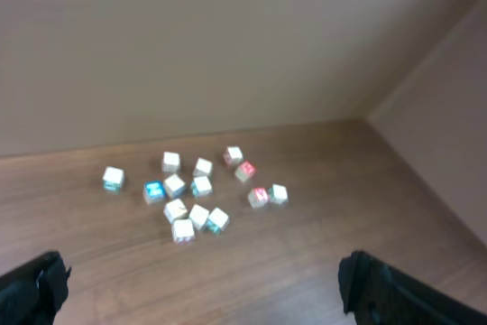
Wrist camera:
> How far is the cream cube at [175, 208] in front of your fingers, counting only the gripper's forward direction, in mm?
375 millimetres.
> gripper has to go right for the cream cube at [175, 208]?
No.
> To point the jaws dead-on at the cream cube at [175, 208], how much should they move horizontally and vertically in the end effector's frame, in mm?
59 millimetres to the left and 240 millimetres down.
